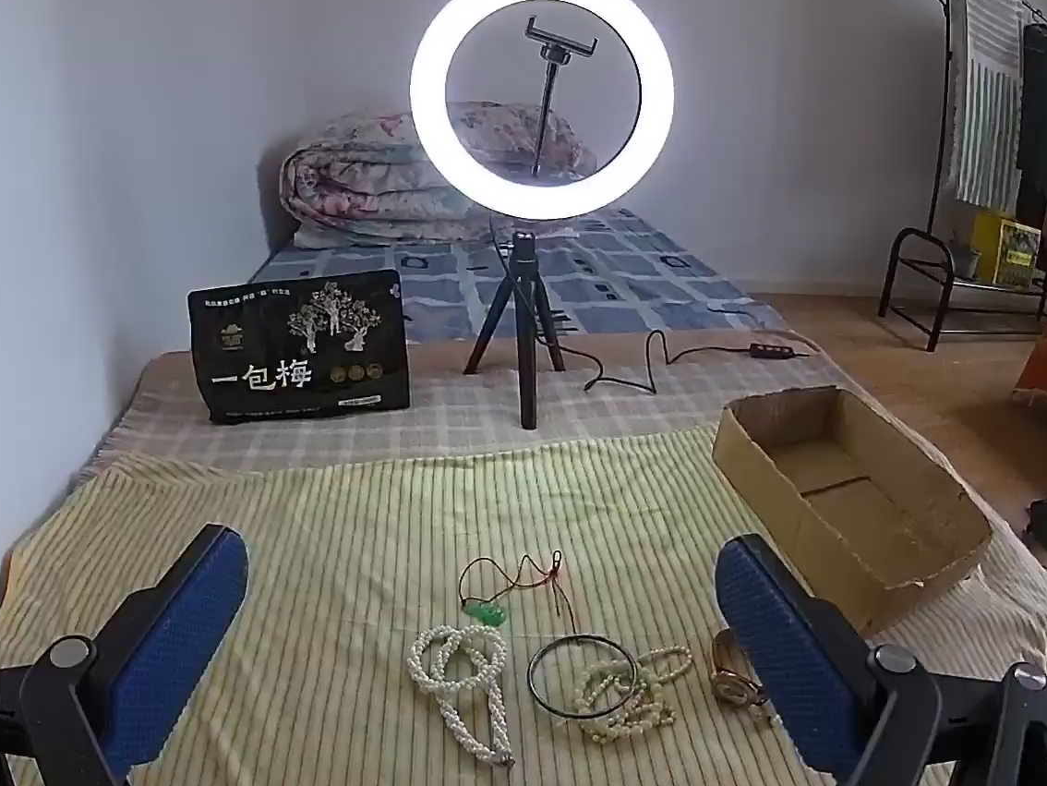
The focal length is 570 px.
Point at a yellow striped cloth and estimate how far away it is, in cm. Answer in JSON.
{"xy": [290, 622], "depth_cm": 35.9}
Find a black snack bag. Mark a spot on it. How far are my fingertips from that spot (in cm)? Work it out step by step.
Where the fingertips would meet: at (474, 521), depth ≈ 13.1 cm
Black snack bag: at (299, 349), depth ≈ 58.6 cm
Forward = object depth - fingertip depth = 58.6 - 13.1 = 45.5 cm
Right of the fingertips ≈ -18.7 cm
Down from the fingertips ≈ -5.9 cm
Straight-line distance = √(forward² + right² + down²) = √(45.5² + (-18.7)² + (-5.9)²) = 49.5 cm
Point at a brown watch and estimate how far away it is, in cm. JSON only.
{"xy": [733, 682], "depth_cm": 30.5}
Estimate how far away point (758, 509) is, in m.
0.443
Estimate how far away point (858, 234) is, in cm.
185.9
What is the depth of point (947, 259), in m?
1.414
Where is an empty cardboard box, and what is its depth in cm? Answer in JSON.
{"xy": [853, 492], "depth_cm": 45.6}
